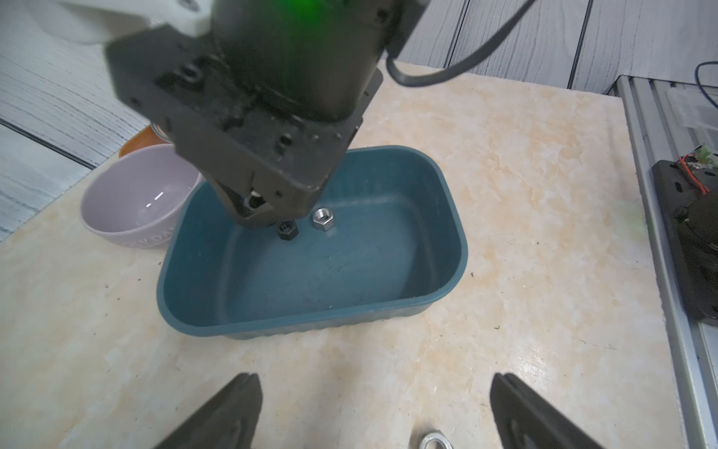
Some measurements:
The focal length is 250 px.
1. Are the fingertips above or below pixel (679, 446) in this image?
The fingertips appear above pixel (679, 446) in the image.
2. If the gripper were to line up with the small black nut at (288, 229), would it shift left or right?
I'm going with left.
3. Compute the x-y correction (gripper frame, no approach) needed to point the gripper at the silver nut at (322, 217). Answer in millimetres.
To line the gripper up with the silver nut at (322, 217) in its own frame, it should move 50 millimetres left and 23 millimetres down.
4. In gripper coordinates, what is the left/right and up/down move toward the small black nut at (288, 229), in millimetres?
It's 86 millimetres left and 30 millimetres down in the gripper's frame.
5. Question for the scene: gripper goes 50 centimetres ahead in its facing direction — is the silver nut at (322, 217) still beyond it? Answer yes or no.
no
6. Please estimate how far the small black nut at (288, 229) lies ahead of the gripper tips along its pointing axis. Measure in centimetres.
Roughly 19 centimetres ahead of the tips.
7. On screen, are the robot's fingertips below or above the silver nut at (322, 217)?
The robot's fingertips appear below the silver nut at (322, 217) in the 2D image.
